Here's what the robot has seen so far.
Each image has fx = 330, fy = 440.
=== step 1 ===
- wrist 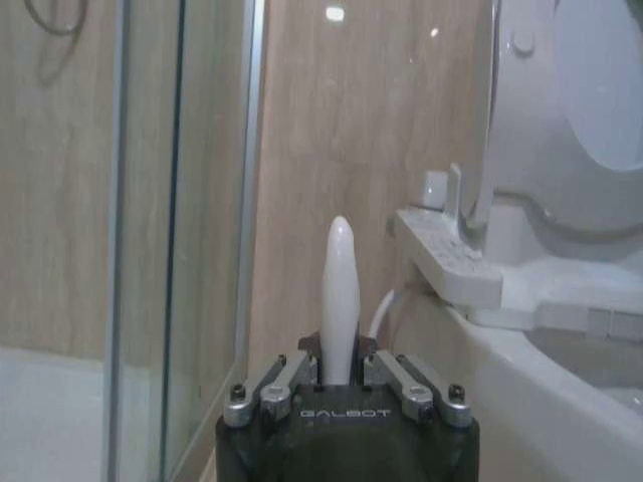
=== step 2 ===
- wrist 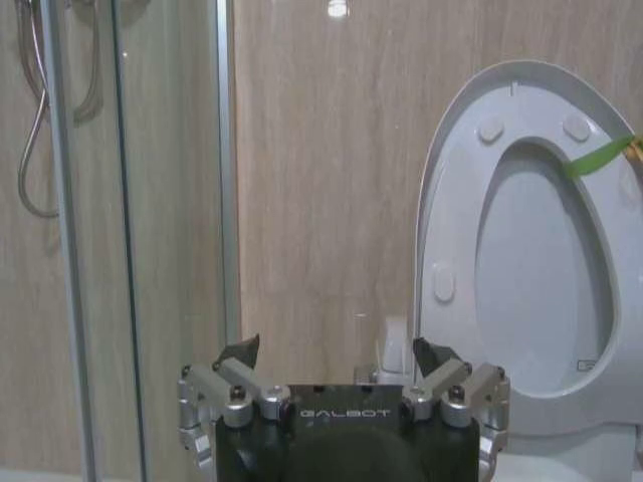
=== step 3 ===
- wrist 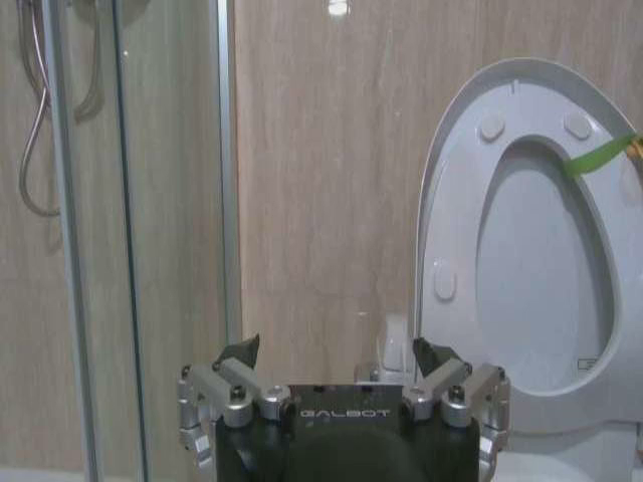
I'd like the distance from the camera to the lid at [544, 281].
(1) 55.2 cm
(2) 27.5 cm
1
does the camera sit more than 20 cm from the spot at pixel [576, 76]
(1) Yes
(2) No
1
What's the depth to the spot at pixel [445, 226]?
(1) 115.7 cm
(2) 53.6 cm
2
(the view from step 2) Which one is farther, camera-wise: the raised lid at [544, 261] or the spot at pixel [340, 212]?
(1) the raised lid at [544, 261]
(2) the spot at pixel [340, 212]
2
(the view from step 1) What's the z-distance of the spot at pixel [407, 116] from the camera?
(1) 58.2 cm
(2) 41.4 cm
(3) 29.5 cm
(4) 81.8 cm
4
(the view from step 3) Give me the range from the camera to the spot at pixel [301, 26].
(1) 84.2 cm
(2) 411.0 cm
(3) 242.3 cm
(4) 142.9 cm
1
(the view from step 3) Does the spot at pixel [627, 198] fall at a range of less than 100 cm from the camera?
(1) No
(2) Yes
2
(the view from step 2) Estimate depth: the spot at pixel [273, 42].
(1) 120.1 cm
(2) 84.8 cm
2
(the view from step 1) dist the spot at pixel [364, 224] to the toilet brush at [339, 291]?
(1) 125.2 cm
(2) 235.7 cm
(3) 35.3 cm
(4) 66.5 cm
4
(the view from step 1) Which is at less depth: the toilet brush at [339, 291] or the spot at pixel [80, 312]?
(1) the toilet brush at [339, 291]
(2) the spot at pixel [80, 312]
1
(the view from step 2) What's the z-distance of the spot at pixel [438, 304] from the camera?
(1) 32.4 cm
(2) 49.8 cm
2
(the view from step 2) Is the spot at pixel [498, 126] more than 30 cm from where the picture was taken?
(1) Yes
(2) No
1
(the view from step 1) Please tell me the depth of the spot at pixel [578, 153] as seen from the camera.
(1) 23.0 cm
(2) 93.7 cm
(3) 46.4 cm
3
